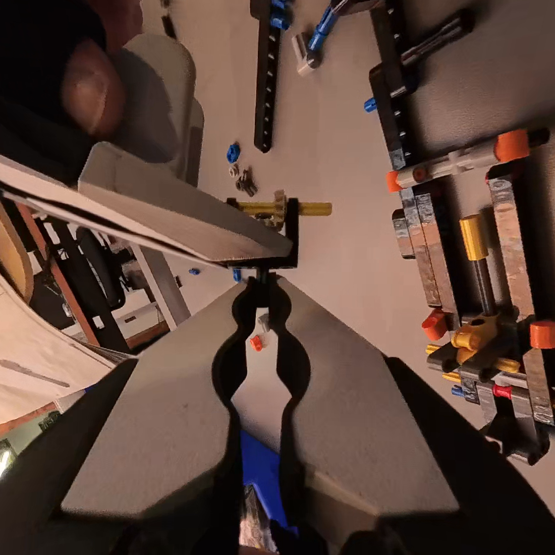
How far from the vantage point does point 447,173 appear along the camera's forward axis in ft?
0.52

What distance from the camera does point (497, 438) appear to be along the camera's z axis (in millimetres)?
168

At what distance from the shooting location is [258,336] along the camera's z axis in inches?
15.61

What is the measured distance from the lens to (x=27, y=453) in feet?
0.22

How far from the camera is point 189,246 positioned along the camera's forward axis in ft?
0.41

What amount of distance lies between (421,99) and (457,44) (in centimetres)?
2.1

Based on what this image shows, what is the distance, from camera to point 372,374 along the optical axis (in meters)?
0.09

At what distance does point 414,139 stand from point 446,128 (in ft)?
0.05

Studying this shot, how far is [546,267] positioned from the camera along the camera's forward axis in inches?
5.87

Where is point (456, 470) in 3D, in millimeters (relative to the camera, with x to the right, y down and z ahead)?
(30, 34, 67)

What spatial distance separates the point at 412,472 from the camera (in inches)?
2.62

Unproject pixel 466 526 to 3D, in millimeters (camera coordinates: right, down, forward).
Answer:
(29, 38, 58)

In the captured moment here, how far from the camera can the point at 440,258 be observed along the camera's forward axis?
174 millimetres

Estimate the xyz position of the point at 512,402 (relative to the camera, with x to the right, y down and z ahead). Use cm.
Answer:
(9.7, 5.4, 16.7)
